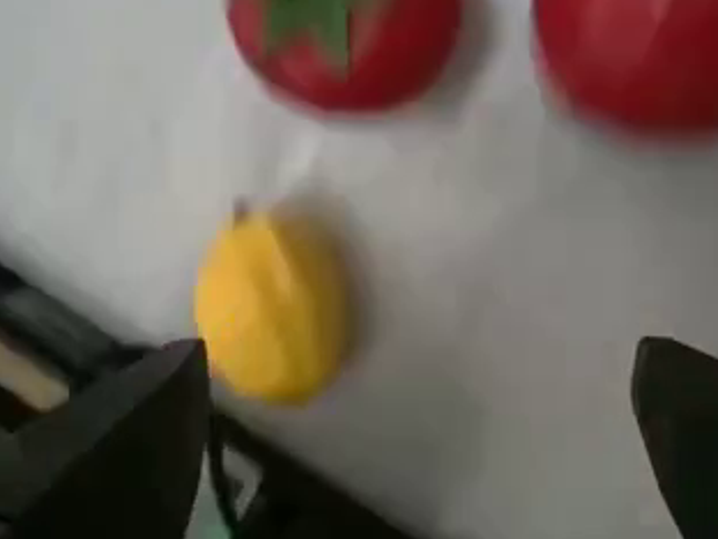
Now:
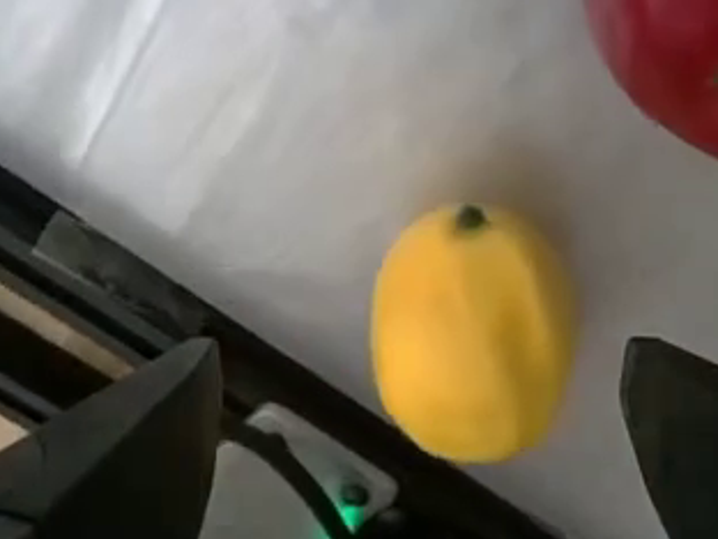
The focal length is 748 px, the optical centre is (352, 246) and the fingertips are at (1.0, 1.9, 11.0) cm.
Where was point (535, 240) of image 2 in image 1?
[290, 230]
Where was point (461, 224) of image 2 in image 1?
[238, 223]
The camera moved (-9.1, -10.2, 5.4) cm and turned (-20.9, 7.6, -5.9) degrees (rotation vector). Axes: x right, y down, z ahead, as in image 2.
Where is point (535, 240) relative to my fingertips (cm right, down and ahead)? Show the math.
Same point in image 1: (290, 230)
Lens distortion: small
Without the rotation = (290, 230) rotated by (20.9, -7.6, 5.9) degrees = (195, -74)
Parallax in x = 195 − 535 = -340 px
Pixels from centre = 195 − 352 = -157 px
Depth = (focal length × move right − pixels from centre × move ahead) / parallax = (748 × (-9.1) − (-157) × 5.4) / (-340) = (-6806.8 − (-847.8)) / (-340) = -5959 / (-340) = 17.5 cm
Right of the camera = (x − centre x) × depth / focal length = (535 − 352) × 17.5 / 748 = 4.3 cm
Down from the camera = (y − centre y) × depth / focal length = (240 − 246) × 17.5 / 748 = -0.1 cm
Offset = (right, down, depth) − fingertips = (4.3, -0.1, 17.5) − (1.0, 1.9, 11.0) = (3.3, -2.0, 6.5) cm
Would closing now pinch that exact spot? no
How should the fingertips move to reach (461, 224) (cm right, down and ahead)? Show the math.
Same point in image 1: (238, 223)
Lens distortion: small
Without the rotation = (238, 223) rotated by (20.9, -7.6, 5.9) degrees = (137, -91)
Parallax in x = 137 − 461 = -324 px
Pixels from centre = 137 − 352 = -215 px
Depth = (focal length × move right − pixels from centre × move ahead) / parallax = (748 × (-9.1) − (-215) × 5.4) / (-324) = (-6806.8 − (-1161)) / (-324) = -5645.8 / (-324) = 17.4 cm
Right of the camera = (x − centre x) × depth / focal length = (461 − 352) × 17.4 / 748 = 2.5 cm
Down from the camera = (y − centre y) × depth / focal length = (224 − 246) × 17.4 / 748 = -0.5 cm
Offset = (right, down, depth) − fingertips = (2.5, -0.5, 17.4) − (1.0, 1.9, 11.0) = (1.5, -2.4, 6.4) cm
Would closing now pinch that exact spot? no
